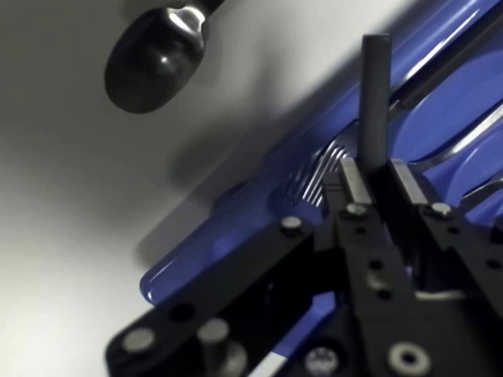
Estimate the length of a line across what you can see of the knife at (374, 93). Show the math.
True size ≈ 5.0 cm
Endpoints: (372, 173), (376, 34)
Size in the image = √((376 - 372)² + (173 - 34)²) = 139 px
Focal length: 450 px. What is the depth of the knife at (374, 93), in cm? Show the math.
Distance = focal length × true size / size in the image = 450 × 5.0 / 139 = 16.2 cm
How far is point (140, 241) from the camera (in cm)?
31.2
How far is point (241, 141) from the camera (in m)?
0.283
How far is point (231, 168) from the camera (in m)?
0.293
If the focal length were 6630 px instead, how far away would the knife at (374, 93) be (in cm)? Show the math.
Distance = focal length × true size / size in the image = 6630 × 5.0 / 139 = 238.5 cm
